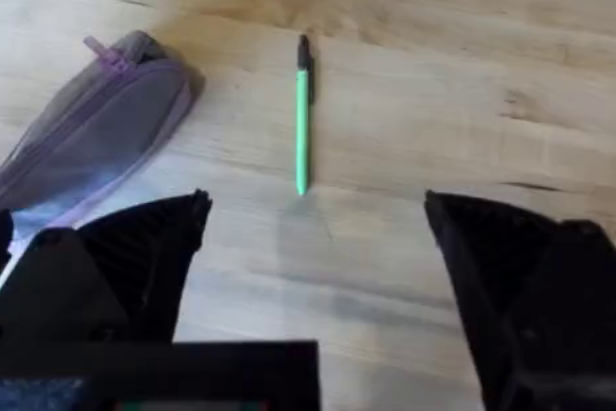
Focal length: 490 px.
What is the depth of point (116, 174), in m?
0.41
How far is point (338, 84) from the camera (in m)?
0.45
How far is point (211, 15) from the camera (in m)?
0.46
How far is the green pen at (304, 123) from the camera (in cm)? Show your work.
True size ~ 14.7 cm
Endpoints: (303, 194), (306, 35)
Apparent size = sqrt((306 - 303)**2 + (194 - 35)**2) = 159 px
Depth = focal length * true size / apparent size = 490 * 14.7 / 159 = 45.3 cm
